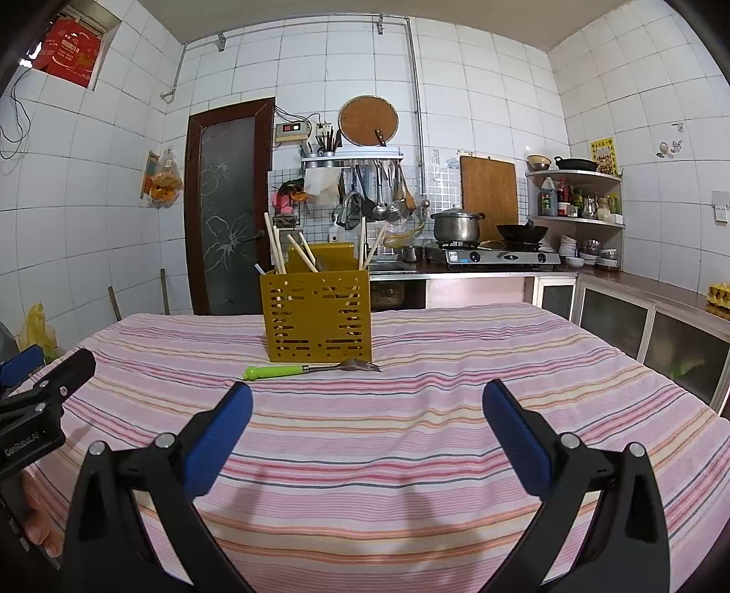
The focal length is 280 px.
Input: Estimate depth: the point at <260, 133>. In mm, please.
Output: about 1465 millimeters
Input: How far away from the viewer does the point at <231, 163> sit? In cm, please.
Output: about 150.9 centimeters
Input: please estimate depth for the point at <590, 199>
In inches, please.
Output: about 51.3 inches
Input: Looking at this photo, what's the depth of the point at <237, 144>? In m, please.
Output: about 1.481 meters
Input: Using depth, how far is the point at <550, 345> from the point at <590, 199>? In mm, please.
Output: about 1662 millimeters
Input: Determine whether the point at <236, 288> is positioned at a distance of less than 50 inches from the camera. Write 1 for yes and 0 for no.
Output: 0
